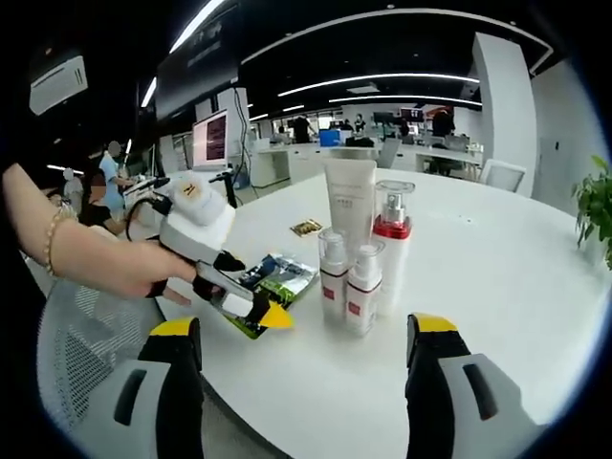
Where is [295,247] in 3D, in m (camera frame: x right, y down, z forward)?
(-0.015, 0.035, 0.419)

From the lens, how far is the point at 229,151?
2.222 ft

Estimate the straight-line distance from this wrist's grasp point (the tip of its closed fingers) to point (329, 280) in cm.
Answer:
8.2

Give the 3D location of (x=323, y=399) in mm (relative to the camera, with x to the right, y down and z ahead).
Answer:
(20, 167, 148)

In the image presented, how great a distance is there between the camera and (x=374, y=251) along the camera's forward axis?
16.5 cm

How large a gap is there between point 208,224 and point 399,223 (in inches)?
7.17

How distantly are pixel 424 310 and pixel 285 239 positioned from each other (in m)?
0.32

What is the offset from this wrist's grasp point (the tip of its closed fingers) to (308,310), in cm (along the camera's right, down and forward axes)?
(-0.4, 5.5, 13.6)

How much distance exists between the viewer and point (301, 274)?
0.33 m

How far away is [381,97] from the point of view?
450.5 cm

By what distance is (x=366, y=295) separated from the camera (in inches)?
6.90

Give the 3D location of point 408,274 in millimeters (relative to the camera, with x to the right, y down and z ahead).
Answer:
(173, 73, 294)

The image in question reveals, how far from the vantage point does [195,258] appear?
178 mm

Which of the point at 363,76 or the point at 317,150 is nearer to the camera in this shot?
the point at 317,150

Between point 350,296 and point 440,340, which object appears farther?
point 350,296

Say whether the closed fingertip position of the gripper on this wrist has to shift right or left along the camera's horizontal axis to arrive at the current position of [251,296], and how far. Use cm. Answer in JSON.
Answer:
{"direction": "left", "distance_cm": 6.8}

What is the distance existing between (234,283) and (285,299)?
94 millimetres

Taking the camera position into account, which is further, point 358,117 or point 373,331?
point 358,117

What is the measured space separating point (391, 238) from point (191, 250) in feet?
0.63

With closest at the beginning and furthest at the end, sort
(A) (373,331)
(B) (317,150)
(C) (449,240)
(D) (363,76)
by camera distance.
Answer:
(A) (373,331)
(C) (449,240)
(B) (317,150)
(D) (363,76)

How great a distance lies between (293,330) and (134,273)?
19.4 cm

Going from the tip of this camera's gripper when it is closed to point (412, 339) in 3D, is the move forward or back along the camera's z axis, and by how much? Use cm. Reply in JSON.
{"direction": "back", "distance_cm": 5.0}

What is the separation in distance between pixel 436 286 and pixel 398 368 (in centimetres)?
15.5

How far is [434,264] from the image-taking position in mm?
301

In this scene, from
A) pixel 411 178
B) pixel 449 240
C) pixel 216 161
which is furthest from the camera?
pixel 411 178

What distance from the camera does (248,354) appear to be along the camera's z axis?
0.20m

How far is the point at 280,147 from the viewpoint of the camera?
349.8 cm
